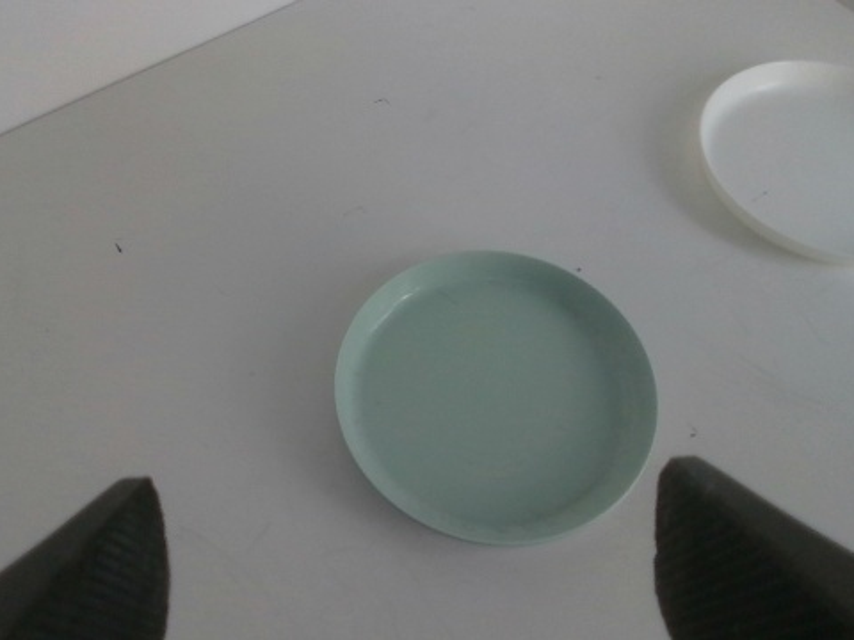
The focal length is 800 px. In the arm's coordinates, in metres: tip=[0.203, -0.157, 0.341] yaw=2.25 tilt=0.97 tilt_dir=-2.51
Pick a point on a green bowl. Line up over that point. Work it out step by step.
Green bowl: pixel (495, 395)
Going straight down, the gripper lands: below the image
Error right in the image ≈ 0.079 m
Error up in the image ≈ 0.205 m
Image right, in the arm's axes = (cos(yaw), sin(yaw)) = (cos(2.25), sin(2.25)) = (-0.628, 0.778)
Image up, in the arm's axes = (-sin(yaw), cos(yaw)) = (-0.778, -0.628)
Move = error right × image right + error up × image up = 0.079 × (-0.628, 0.778) + 0.205 × (-0.778, -0.628) = (-0.209, -0.067) m
New position = tip + move = (0.203, -0.157) + (-0.209, -0.067) = (-0.006, -0.224) m
Distance to move = √((-0.209)² + (-0.067)²) = 0.219 m
Lined up before the move (within 0.02 m)? 0.219 ≥ 0.02, so no
